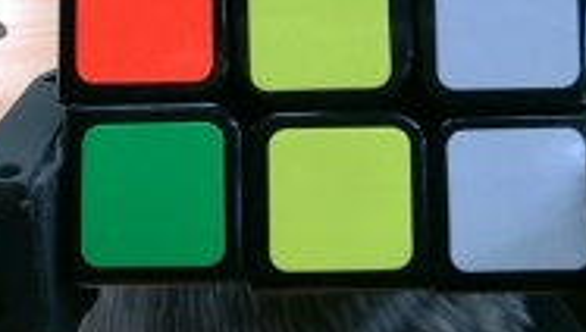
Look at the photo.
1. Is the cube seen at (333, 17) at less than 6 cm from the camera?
no
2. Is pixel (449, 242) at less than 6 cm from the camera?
no
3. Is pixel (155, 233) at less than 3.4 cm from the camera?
no
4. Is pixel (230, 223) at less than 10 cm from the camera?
yes
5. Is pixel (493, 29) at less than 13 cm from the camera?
yes
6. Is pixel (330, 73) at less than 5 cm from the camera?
no
